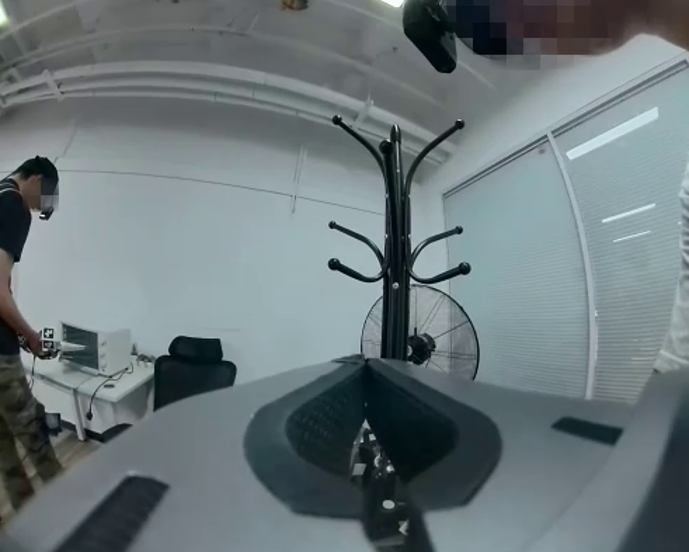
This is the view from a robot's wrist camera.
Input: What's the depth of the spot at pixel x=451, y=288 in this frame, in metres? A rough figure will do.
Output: approximately 1.7 meters
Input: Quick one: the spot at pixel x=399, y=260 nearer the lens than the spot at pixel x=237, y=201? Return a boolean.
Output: true
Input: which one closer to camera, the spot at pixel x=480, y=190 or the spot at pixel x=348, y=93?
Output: the spot at pixel x=480, y=190
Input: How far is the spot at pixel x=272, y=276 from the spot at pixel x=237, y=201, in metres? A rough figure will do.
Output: approximately 0.6 meters
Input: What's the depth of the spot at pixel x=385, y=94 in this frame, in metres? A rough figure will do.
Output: approximately 1.8 meters
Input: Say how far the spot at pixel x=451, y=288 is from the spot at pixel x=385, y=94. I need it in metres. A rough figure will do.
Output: approximately 2.1 meters
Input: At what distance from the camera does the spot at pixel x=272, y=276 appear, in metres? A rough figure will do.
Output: approximately 1.5 meters
